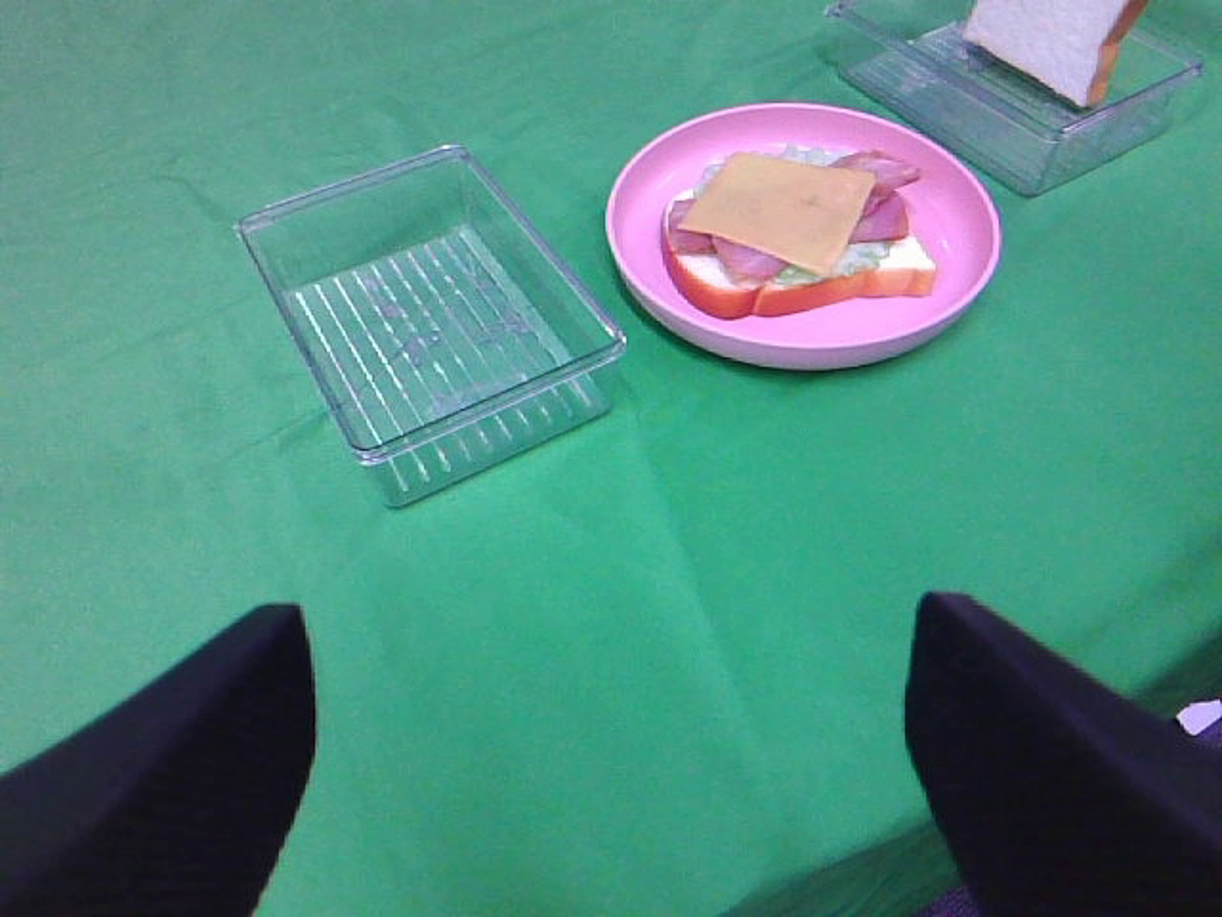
Input: Would a 30 cm slot accommodate the sandwich at (799,230) widthwise?
A) Yes
B) No
Output: A)
Input: From this vantage point, how far off is the bread at (1062,42)?
A) 61.3 cm
B) 111.0 cm
Output: A)
